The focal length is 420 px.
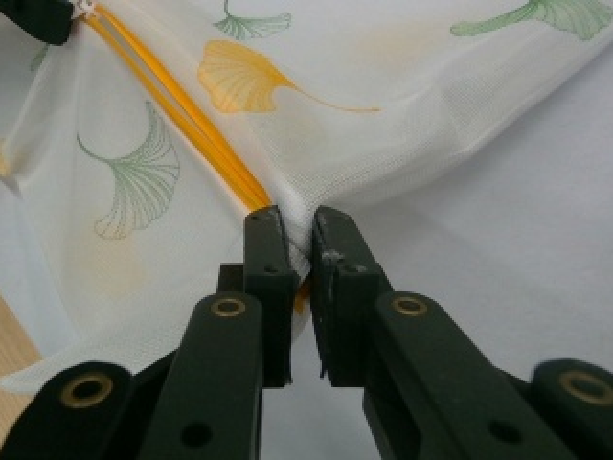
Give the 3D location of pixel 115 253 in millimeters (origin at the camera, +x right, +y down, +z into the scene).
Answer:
(-84, 11, 177)

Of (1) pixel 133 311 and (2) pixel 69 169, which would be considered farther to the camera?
(2) pixel 69 169

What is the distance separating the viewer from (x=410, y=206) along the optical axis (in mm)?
163

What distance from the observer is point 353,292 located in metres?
0.08

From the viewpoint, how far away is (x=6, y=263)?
19.4 cm

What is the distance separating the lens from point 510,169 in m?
0.16

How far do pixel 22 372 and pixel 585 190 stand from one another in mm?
236

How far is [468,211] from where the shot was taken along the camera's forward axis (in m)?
0.16

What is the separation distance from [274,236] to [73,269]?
13.4 centimetres

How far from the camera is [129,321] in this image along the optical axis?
6.37 inches

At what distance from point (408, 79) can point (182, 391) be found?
171mm

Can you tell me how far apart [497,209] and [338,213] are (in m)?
0.08

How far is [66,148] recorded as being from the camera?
205 millimetres

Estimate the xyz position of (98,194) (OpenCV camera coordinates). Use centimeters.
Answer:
(-9.9, -1.7, 19.0)

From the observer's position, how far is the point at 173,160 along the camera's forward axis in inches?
7.14

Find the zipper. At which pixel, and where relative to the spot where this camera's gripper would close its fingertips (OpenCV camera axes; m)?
(182, 115), offset (-0.046, -0.050, 0.043)

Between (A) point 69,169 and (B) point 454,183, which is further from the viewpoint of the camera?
(A) point 69,169

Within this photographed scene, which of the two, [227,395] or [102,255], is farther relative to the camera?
[102,255]
